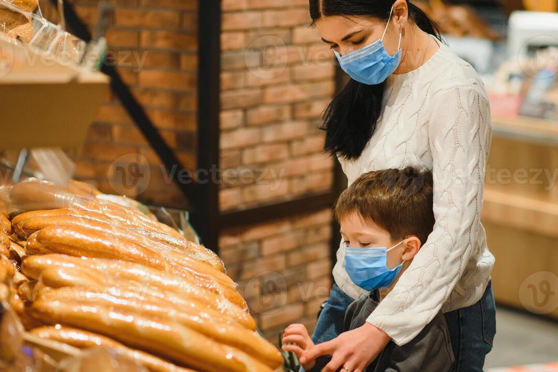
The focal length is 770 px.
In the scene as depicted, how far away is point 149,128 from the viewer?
3.75 m

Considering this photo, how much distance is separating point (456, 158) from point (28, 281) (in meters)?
0.91

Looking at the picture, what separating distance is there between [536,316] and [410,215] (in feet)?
11.9

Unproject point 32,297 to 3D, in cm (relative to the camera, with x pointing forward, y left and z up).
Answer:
(140, 44, -20)

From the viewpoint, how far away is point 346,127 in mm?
1940

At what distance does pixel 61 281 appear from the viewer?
1.38 meters

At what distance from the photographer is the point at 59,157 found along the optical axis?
2.32 m

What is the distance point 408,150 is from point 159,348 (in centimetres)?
80

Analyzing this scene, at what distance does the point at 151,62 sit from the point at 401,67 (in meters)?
2.07

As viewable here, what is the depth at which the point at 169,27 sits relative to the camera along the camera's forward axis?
3617mm

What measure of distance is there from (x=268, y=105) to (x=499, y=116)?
74.8 inches

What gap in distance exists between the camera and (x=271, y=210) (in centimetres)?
385

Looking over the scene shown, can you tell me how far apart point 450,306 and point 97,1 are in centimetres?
264

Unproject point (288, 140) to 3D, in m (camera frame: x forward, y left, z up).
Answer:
(3.92, -0.05, 0.23)

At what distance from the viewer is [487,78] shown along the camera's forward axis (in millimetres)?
5543

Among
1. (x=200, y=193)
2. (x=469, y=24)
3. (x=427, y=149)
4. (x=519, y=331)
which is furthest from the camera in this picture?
(x=469, y=24)

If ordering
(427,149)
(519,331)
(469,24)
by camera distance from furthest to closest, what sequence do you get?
(469,24)
(519,331)
(427,149)

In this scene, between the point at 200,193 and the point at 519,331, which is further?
the point at 519,331

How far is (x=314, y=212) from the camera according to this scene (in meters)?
4.08

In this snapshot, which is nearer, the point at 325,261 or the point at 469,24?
the point at 325,261

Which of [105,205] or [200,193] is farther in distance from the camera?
[200,193]

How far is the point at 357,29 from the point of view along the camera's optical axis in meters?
1.77

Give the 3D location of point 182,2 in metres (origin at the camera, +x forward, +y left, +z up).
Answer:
(3.57, 0.44, 0.84)
